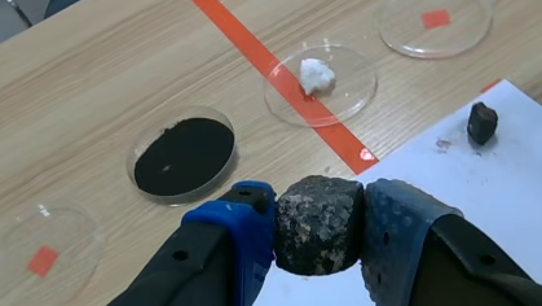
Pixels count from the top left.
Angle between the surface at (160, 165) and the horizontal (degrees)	2
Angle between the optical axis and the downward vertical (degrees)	40
